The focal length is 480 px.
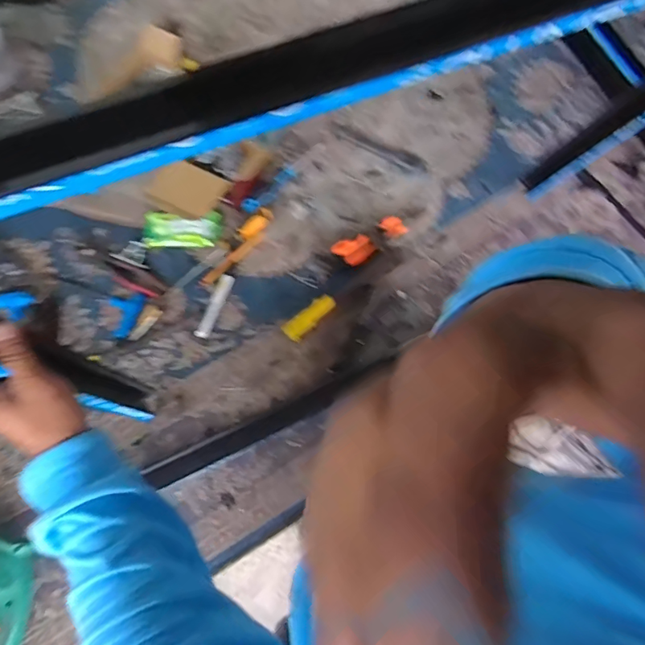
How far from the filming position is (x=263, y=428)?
760 millimetres

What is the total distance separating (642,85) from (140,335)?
1052 millimetres

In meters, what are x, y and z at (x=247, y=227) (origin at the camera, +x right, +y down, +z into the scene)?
(-0.133, -0.169, 0.847)

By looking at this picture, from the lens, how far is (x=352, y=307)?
0.80 m

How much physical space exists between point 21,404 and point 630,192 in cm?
103.4

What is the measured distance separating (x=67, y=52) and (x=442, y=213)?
34.82 inches

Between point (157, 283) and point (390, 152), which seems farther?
point (390, 152)

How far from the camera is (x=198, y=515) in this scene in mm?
712

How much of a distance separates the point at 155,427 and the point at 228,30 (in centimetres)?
85.8

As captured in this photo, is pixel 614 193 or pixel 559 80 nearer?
pixel 614 193

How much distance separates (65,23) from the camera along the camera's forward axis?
111.0 cm

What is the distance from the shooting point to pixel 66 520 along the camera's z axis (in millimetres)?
393

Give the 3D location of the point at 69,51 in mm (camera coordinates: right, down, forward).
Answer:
(-551, -589, 1039)

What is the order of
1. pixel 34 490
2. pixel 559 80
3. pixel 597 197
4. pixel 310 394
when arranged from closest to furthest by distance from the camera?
pixel 34 490 → pixel 310 394 → pixel 597 197 → pixel 559 80

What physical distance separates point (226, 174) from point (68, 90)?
465 mm

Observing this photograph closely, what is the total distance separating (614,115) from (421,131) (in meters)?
0.41

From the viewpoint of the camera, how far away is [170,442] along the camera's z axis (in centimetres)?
73.8

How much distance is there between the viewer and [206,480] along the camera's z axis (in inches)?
28.95

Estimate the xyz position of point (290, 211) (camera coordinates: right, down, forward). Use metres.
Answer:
(-0.059, -0.204, 0.880)

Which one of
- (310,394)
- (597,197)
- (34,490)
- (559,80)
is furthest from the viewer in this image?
(559,80)

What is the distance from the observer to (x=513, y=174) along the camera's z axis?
0.91m

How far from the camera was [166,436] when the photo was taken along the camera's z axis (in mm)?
742

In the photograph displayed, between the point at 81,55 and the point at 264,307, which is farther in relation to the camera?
the point at 81,55
